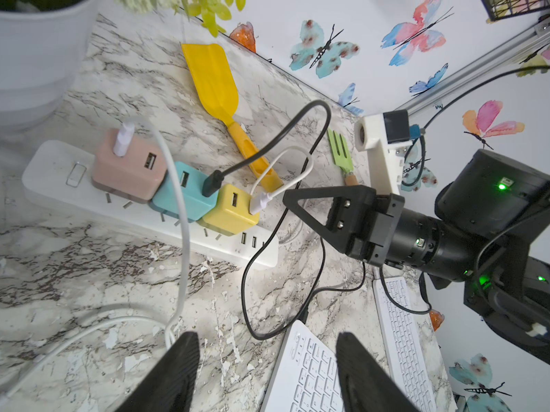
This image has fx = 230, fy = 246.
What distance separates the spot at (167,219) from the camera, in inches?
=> 7.8 in
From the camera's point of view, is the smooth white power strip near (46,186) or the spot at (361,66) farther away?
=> the spot at (361,66)
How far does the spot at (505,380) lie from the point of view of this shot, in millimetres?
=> 554 mm
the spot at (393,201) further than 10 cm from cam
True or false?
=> true
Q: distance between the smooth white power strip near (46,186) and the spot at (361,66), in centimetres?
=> 60.1 cm
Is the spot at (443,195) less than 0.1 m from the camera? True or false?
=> false
